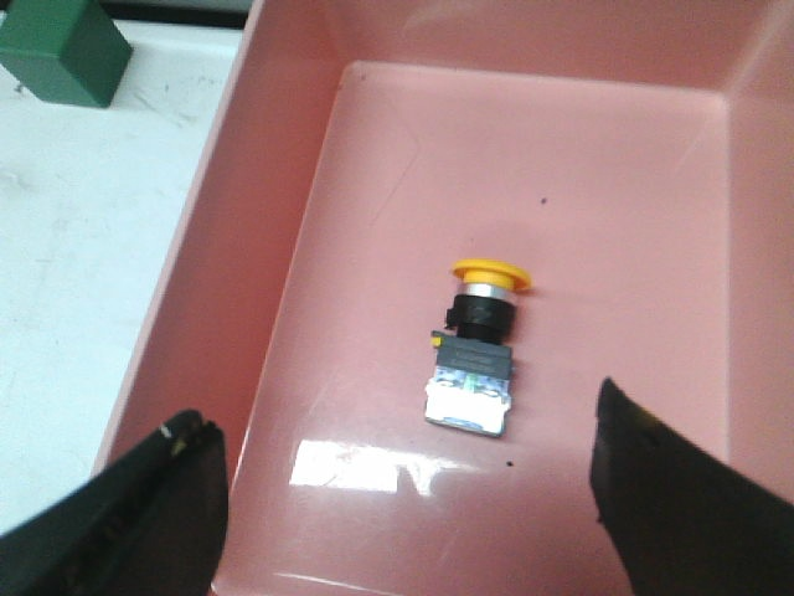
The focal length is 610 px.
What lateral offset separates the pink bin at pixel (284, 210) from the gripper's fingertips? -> left 2 in
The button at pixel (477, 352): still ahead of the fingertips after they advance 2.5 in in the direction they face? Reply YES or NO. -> YES
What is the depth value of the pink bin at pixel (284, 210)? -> approximately 12 in
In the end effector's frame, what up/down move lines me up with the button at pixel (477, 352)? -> down 2 in
